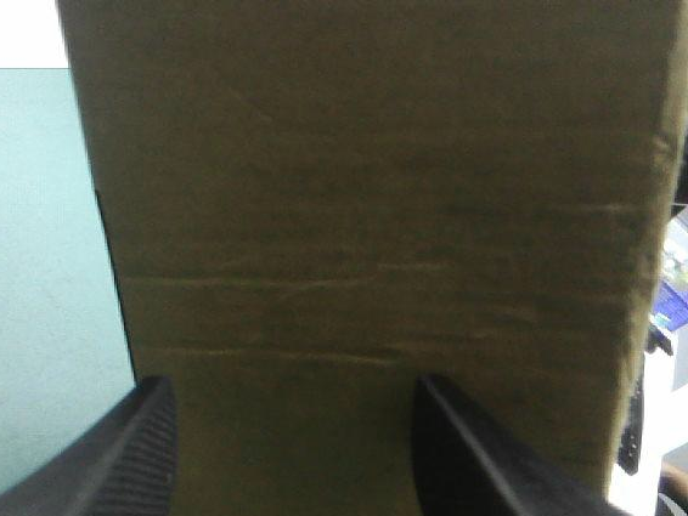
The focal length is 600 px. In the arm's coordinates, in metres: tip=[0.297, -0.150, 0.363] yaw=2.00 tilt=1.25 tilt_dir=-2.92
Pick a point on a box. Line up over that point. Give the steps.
Box: at (372, 183)
Where the gripper would land: (204, 512)
Error right in the image ≈ -0.008 m (measured in the arm's xy plane; from this camera angle, the point appears right of the landing spot)
Error up in the image ≈ 0.025 m
Image right, in the arm's axes = (cos(yaw), sin(yaw)) = (cos(2.00), sin(2.00)) = (-0.416, 0.909)
Image up, in the arm's axes = (-sin(yaw), cos(yaw)) = (-0.909, -0.416)
Move = error right · image right + error up · image up = -0.008 · (-0.416, 0.909) + 0.025 · (-0.909, -0.416) = (-0.019, -0.018) m
Target = tip + move = (0.297, -0.150) + (-0.019, -0.018) = (0.278, -0.168) m
Distance to move = √((-0.019)² + (-0.018)²) = 0.026 m
Lined up before moving (within 0.02 m)? 0.026 ≥ 0.02, so no
